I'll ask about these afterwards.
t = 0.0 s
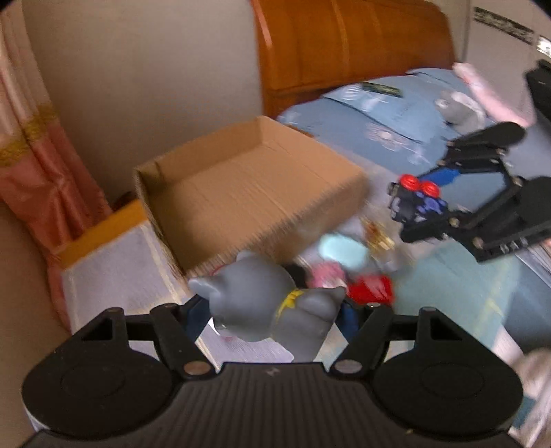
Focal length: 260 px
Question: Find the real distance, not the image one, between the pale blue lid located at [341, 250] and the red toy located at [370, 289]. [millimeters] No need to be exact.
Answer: around 64 millimetres

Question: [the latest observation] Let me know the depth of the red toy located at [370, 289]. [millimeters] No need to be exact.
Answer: around 249 millimetres

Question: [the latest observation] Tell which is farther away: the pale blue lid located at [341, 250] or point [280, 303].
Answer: the pale blue lid located at [341, 250]

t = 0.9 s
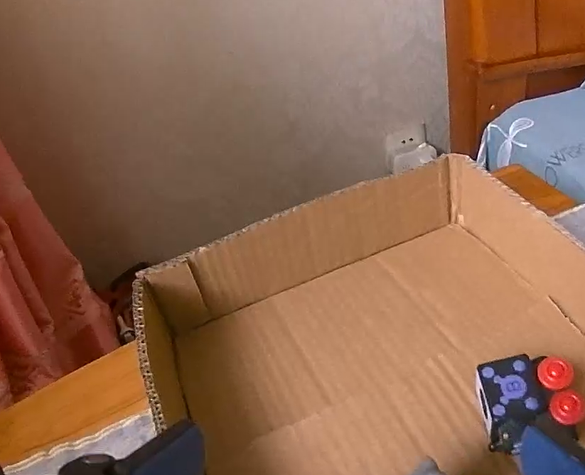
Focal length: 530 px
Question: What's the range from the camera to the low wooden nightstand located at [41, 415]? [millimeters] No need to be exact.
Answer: around 357 millimetres

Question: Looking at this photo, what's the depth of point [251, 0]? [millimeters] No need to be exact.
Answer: around 785 millimetres

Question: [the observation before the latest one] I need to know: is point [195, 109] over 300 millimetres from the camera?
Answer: yes

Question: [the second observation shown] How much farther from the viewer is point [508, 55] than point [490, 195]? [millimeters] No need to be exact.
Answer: around 388 millimetres

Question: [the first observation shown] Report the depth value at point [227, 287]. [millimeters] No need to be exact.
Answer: around 120 millimetres

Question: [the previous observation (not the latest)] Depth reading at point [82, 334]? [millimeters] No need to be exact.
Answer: around 66 millimetres

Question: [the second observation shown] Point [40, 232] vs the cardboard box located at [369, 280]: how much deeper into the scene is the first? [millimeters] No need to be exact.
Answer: around 276 millimetres

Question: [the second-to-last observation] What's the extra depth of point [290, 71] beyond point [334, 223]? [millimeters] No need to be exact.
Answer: around 446 millimetres

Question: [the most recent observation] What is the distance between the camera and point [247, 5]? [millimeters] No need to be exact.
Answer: around 788 millimetres

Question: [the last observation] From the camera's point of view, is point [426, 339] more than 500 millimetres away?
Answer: no

